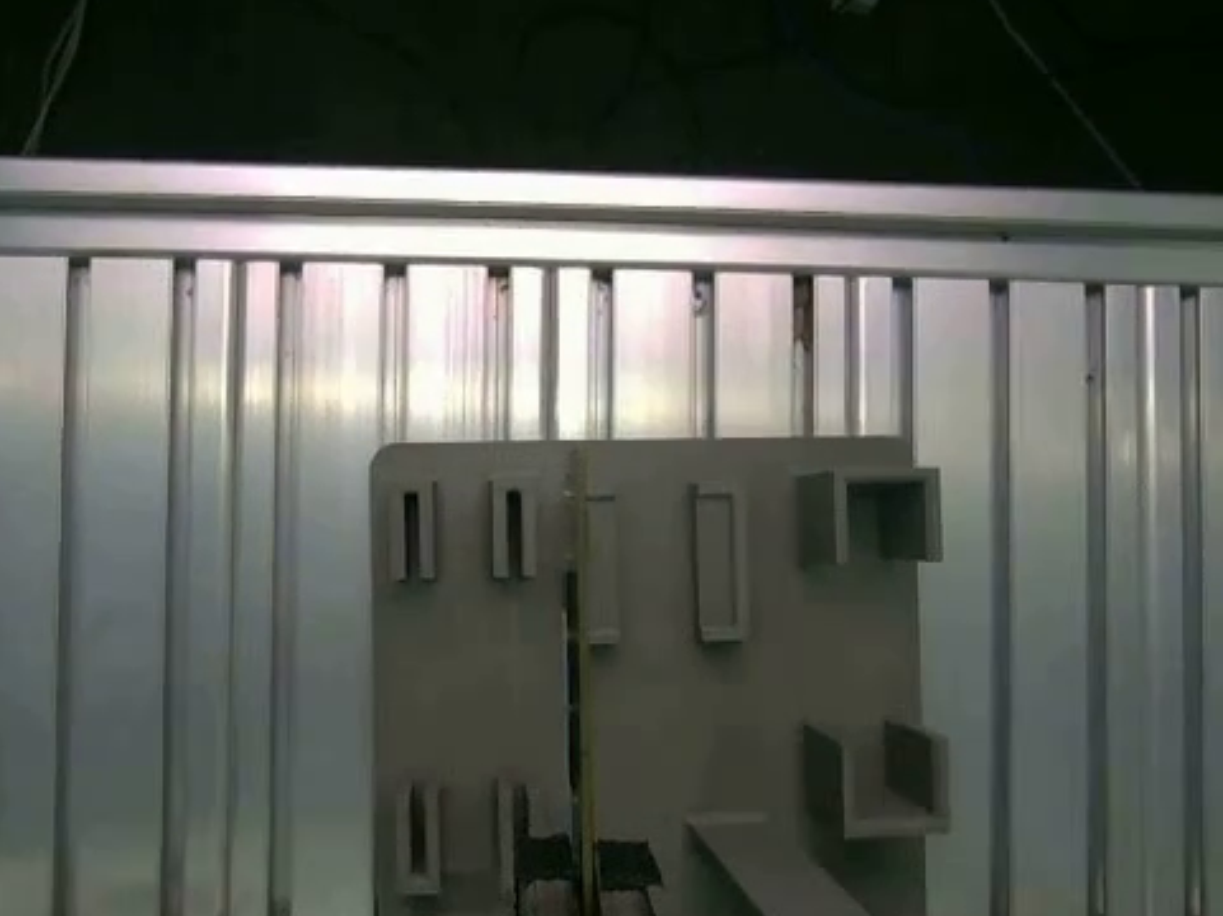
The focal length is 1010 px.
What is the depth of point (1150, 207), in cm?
40.0
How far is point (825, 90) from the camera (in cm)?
123.7
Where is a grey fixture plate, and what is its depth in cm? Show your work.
Location: (753, 589)
Endpoints: (374, 704), (918, 699)
Size in the image = √((918 - 374)² + (704 - 699)²) = 544 px
Physical size ≈ 20.6 cm
Distance = focal length · physical size / size in the image = 1010 · 20.6 / 544 = 38.2 cm
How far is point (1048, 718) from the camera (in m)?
0.393
